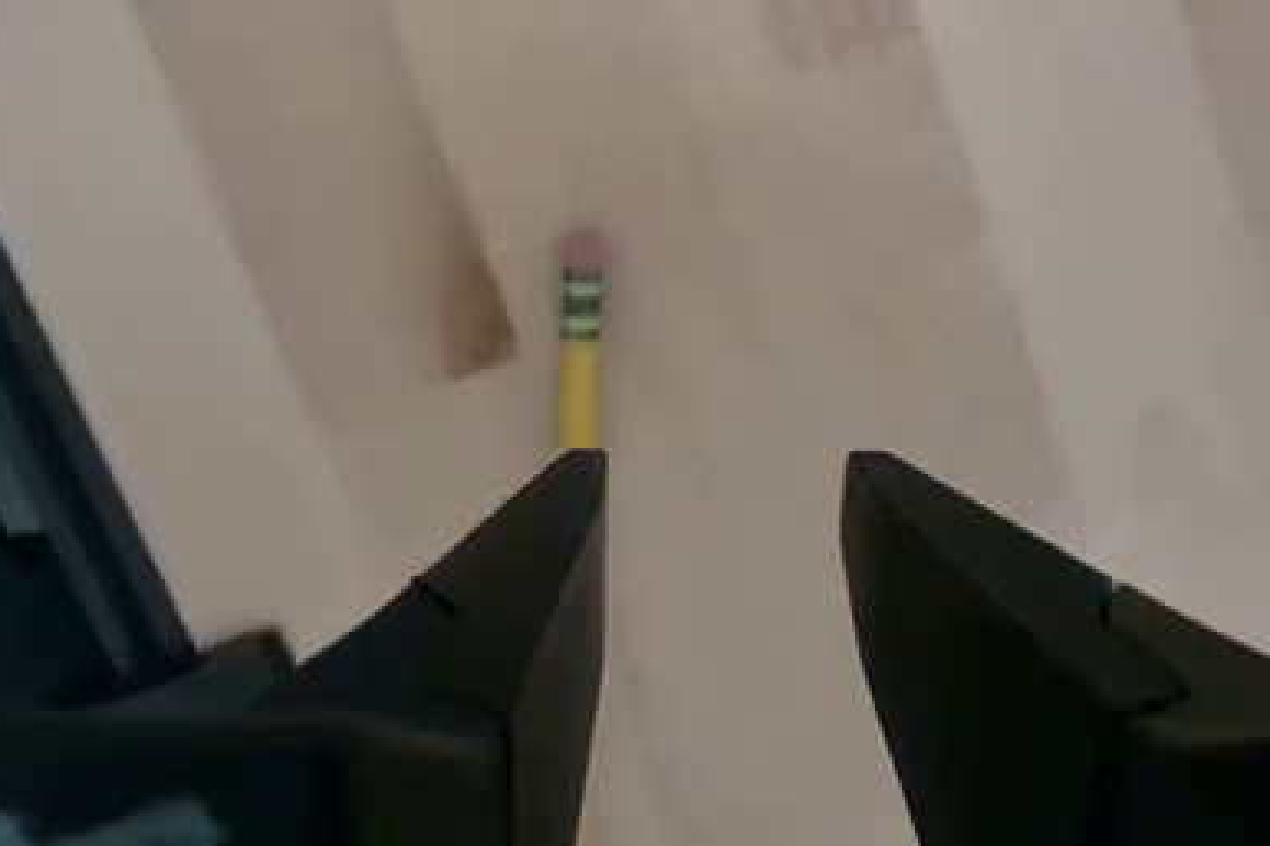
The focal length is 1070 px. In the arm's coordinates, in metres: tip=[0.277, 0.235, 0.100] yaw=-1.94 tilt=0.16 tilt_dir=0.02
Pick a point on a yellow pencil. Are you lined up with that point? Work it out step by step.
Yellow pencil: at (577, 357)
Where the gripper would land: (702, 292)
Offset right in the image: about -0.025 m
Offset up in the image: about -0.013 m
Image right, in the arm's axes = (cos(yaw), sin(yaw)) = (cos(-1.94), sin(-1.94)) = (-0.361, -0.933)
Image up, in the arm's axes = (-sin(yaw), cos(yaw)) = (0.933, -0.361)
Move = offset right * image right + offset up * image up = -0.025 * (-0.361, -0.933) + (-0.013) * (0.933, -0.361) = (-0.003, 0.028) m
New position = tip + move = (0.277, 0.235) + (-0.003, 0.028) = (0.274, 0.263) m
Distance to move = sqrt((-0.003)^2 + 0.028^2) = 0.028 m
Lined up (within 0.02 m)? 0.028 >= 0.02, so no
